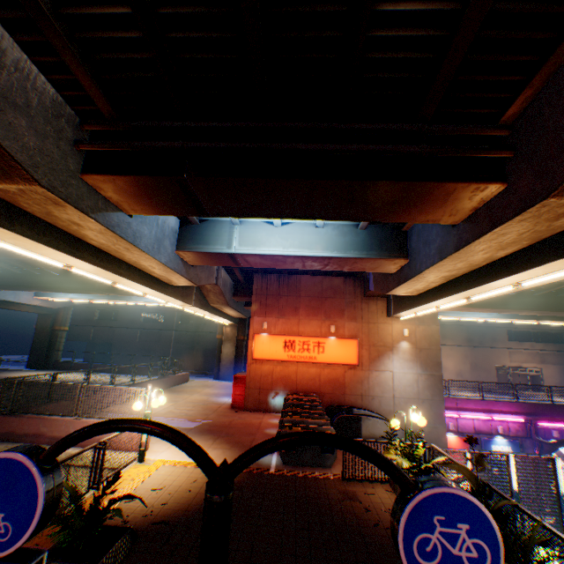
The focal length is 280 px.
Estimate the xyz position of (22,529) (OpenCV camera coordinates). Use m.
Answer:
(-1.51, 1.44, 1.64)

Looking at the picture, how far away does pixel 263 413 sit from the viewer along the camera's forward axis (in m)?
16.8

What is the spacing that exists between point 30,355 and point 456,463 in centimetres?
4289

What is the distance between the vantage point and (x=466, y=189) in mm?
6449

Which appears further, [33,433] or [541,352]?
[541,352]

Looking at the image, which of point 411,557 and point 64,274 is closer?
point 411,557

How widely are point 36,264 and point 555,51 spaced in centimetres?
2913

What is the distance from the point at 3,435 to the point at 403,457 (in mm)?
13814

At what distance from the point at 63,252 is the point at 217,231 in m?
5.48

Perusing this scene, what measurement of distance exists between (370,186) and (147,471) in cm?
1031

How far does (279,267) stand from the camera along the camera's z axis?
13578 mm

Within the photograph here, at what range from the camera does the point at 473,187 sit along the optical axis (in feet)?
20.8

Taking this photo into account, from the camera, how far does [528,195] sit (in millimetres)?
5496

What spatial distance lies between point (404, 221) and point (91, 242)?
963 centimetres

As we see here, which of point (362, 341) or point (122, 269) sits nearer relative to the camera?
point (122, 269)

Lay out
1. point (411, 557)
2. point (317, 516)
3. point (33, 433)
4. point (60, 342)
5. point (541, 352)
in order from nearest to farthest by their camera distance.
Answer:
point (411, 557), point (317, 516), point (33, 433), point (60, 342), point (541, 352)

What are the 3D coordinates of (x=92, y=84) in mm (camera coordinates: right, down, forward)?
(-3906, -4070, 5801)

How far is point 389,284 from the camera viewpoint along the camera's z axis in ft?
44.4

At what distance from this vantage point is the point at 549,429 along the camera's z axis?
66.5ft

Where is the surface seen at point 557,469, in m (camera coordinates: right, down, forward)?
(15.84, 10.77, 16.22)

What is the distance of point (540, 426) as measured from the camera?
20.3m

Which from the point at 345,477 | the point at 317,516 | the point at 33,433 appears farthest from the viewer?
the point at 33,433

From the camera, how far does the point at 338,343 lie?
18.0 meters
